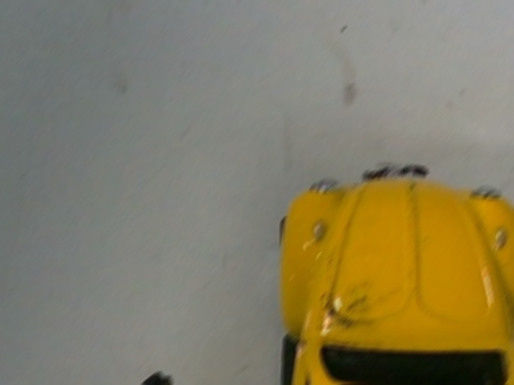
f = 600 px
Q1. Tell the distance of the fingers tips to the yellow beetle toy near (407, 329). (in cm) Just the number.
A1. 1.0

